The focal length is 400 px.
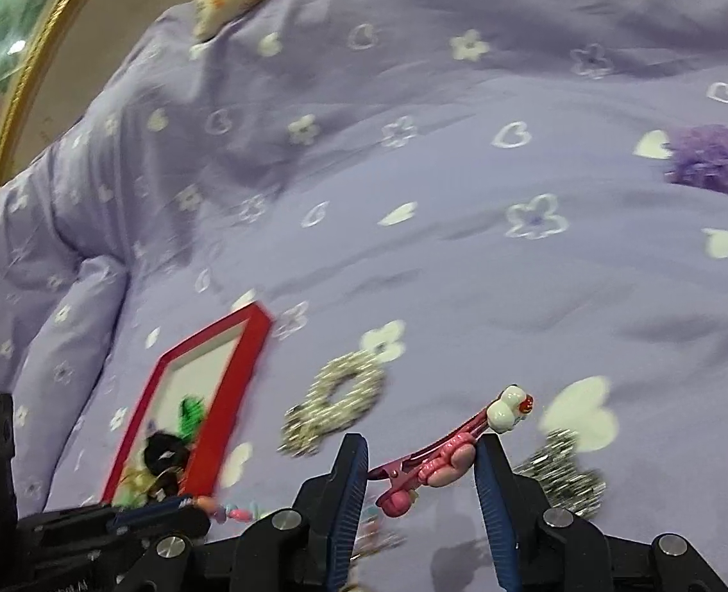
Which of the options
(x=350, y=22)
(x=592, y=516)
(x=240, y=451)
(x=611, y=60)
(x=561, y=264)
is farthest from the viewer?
(x=350, y=22)

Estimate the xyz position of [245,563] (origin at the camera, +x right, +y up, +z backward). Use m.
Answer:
(-0.025, -0.050, -0.061)

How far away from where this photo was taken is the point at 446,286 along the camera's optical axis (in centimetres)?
27.1

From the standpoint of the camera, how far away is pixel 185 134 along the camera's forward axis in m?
0.56

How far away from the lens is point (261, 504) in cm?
22.8

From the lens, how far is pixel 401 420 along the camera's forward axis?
0.21 metres

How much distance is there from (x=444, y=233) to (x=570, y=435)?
7.81 inches

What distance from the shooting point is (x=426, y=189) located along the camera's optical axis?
0.38 m

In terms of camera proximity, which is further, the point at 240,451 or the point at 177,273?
the point at 177,273

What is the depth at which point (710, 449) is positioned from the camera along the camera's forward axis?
102 millimetres

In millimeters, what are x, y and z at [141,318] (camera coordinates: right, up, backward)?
(-445, -31, -698)

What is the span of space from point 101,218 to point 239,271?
490mm

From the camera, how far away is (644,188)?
0.22m

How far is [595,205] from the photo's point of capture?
236 mm

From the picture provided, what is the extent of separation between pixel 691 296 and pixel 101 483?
0.65 meters

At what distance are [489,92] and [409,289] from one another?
272mm

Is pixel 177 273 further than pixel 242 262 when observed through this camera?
Yes

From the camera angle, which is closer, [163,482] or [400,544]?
[400,544]

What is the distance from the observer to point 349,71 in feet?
1.54

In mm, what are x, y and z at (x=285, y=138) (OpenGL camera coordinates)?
(-115, 223, -522)

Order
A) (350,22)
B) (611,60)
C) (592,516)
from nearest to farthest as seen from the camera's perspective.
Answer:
(592,516) < (611,60) < (350,22)

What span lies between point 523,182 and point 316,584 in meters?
0.32

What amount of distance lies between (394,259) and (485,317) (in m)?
0.12
